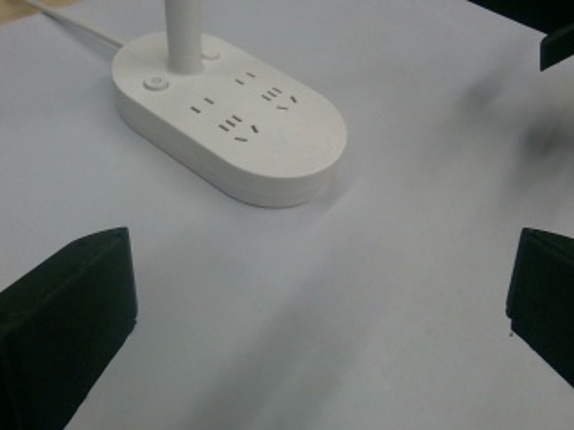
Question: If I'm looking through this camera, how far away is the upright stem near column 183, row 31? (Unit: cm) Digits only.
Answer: 24.5

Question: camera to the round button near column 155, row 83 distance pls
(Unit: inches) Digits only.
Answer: 10.1

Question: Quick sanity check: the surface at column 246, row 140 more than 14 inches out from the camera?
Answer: No.

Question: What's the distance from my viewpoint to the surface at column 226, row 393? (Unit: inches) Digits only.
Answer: 7.2

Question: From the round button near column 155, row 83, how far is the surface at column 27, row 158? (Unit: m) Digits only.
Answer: 0.093

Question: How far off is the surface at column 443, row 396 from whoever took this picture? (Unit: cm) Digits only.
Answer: 19.7

